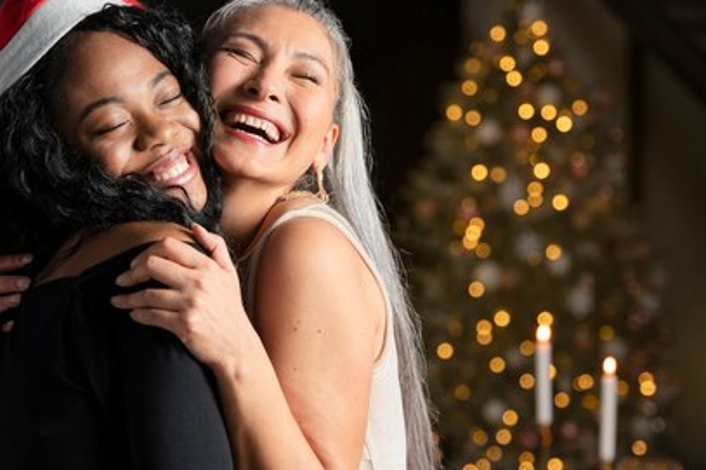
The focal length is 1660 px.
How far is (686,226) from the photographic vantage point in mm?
8367

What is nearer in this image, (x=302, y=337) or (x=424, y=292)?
(x=302, y=337)

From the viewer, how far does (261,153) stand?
206cm

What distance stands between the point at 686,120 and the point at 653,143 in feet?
0.72

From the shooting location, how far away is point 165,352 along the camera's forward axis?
164 cm

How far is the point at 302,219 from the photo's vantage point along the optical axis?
193 cm

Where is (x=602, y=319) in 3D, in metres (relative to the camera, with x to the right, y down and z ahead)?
(1.13, 0.38, 7.48)

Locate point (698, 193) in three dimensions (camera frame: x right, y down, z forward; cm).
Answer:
(172, -21, 829)

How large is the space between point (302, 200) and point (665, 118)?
667 centimetres

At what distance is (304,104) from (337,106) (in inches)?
4.8

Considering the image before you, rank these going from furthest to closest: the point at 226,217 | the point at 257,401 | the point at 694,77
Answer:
the point at 694,77
the point at 226,217
the point at 257,401

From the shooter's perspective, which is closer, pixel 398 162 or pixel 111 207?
pixel 111 207

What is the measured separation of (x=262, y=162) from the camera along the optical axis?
206 centimetres

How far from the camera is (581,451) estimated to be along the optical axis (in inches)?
289

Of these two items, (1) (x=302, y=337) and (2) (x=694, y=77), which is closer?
(1) (x=302, y=337)

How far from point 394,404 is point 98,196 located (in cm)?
50

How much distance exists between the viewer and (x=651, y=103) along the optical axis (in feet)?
28.0

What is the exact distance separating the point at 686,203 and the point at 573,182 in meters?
1.10

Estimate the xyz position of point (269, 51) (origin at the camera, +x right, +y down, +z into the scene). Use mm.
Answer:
(-105, -232, 2101)

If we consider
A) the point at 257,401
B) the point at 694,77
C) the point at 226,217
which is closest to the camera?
the point at 257,401

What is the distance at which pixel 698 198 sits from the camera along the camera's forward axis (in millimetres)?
8292

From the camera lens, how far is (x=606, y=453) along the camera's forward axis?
344cm

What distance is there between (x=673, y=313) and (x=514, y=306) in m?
1.41
